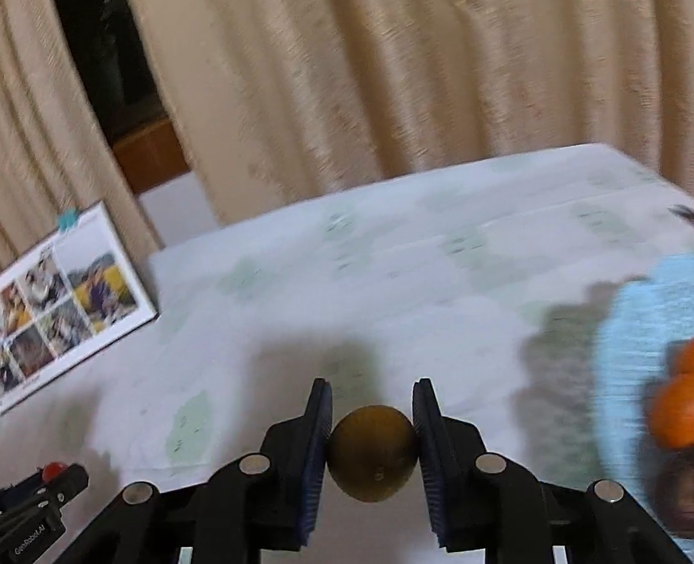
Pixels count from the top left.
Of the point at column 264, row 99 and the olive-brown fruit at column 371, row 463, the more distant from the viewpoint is the point at column 264, row 99.
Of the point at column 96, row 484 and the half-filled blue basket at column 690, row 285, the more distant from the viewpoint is the point at column 96, row 484.
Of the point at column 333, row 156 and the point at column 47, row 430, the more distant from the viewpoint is the point at column 333, row 156.
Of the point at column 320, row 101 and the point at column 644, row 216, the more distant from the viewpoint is the point at column 320, row 101.
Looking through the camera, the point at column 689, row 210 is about 27.7 cm away.
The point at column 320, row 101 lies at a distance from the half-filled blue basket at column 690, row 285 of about 51.4 cm.
